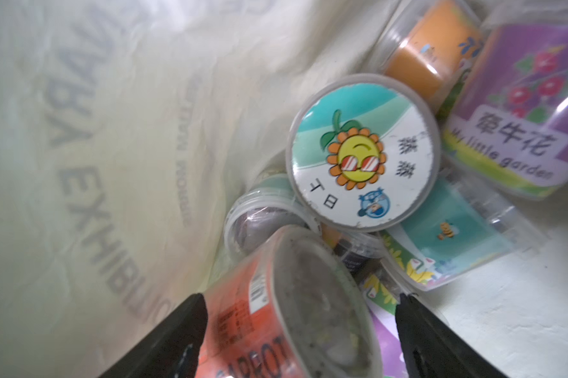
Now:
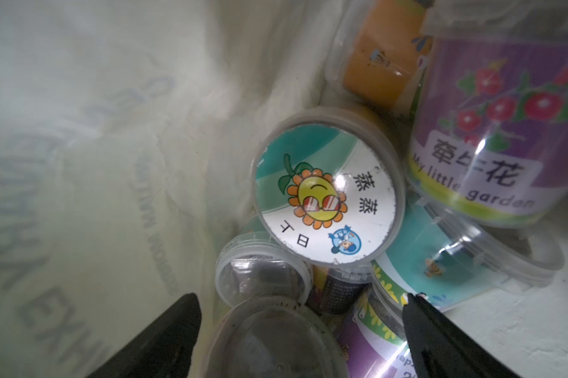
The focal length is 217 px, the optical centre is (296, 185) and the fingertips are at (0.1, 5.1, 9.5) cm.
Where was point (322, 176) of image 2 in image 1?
[369, 136]
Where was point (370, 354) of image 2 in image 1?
[379, 330]
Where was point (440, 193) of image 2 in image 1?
[475, 161]
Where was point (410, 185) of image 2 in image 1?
[444, 155]
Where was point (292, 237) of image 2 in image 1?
[320, 197]
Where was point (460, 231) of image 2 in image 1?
[484, 196]
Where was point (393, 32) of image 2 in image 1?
[445, 34]
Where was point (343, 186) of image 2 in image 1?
[386, 147]
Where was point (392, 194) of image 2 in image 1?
[430, 160]
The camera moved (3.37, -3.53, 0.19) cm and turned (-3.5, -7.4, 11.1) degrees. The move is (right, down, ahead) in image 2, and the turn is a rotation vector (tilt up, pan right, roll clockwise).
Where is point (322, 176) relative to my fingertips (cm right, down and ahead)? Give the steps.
Same point in image 1: (369, 136)
Lens distortion: small
With the camera's turn undone = (369, 136) rotated by (3.5, 7.4, -11.1) degrees = (390, 102)
Parallax in y = 102 - 176 = -74 px
Pixels from centre = 102 - 185 = -83 px
Depth = (focal length * move down - pixels from centre * move ahead) / parallax = (217 * (-3.53) - (-83) * 0.19) / (-74) = (-766.01 - (-15.77)) / (-74) = -750.24 / (-74) = 10.1 cm
Right of the camera = (x - centre x) * depth / focal length = (322 - 296) * 10.1 / 217 = 1.2 cm
Down from the camera = (y - centre y) * depth / focal length = (176 - 185) * 10.1 / 217 = -0.4 cm
From the fingertips = (right, down, depth) - fingertips = (1.2, -0.4, 10.1) - (0.1, 5.1, 9.5) = (1.1, -5.5, 0.6) cm
Is that point where the fingertips would close? no
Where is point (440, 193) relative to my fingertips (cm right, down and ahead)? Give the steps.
Same point in image 1: (475, 161)
Lens distortion: small
With the camera's turn undone = (475, 161) rotated by (3.5, 7.4, -11.1) degrees = (520, 102)
Parallax in y = 102 - 193 = -91 px
Pixels from centre = 102 - 185 = -83 px
Depth = (focal length * move down - pixels from centre * move ahead) / parallax = (217 * (-3.53) - (-83) * 0.19) / (-91) = (-766.01 - (-15.77)) / (-91) = -750.24 / (-91) = 8.2 cm
Right of the camera = (x - centre x) * depth / focal length = (440 - 296) * 8.2 / 217 = 5.4 cm
Down from the camera = (y - centre y) * depth / focal length = (193 - 185) * 8.2 / 217 = 0.3 cm
From the fingertips = (right, down, depth) - fingertips = (5.4, 0.3, 8.2) - (0.1, 5.1, 9.5) = (5.3, -4.8, -1.3) cm
Is that point where the fingertips would close? no
